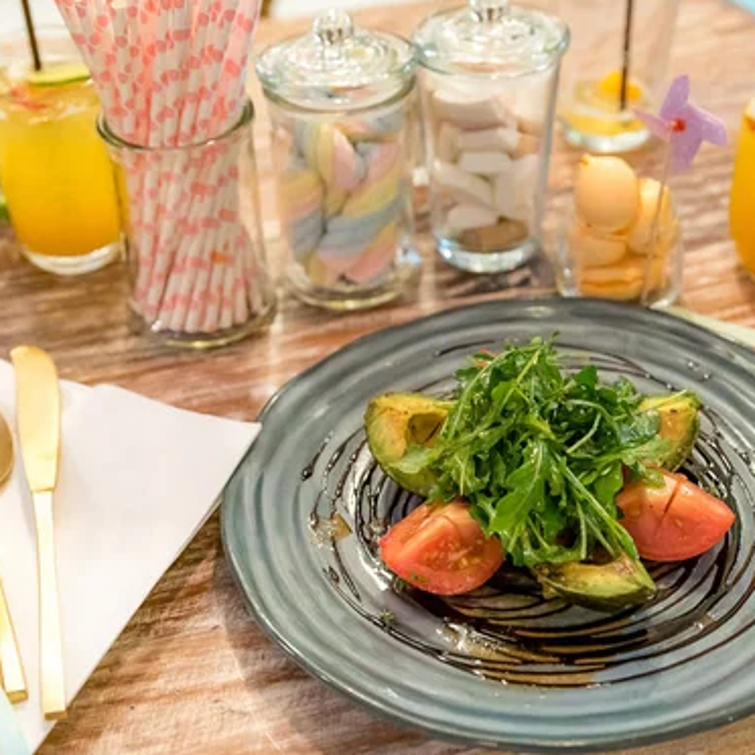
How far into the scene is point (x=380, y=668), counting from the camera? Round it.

73cm

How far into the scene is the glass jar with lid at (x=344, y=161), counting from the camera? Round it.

89cm

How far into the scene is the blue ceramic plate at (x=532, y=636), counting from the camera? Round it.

75cm

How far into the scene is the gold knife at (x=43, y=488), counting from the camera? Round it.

81cm

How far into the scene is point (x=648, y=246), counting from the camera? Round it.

91cm

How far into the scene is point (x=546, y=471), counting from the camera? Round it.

75cm

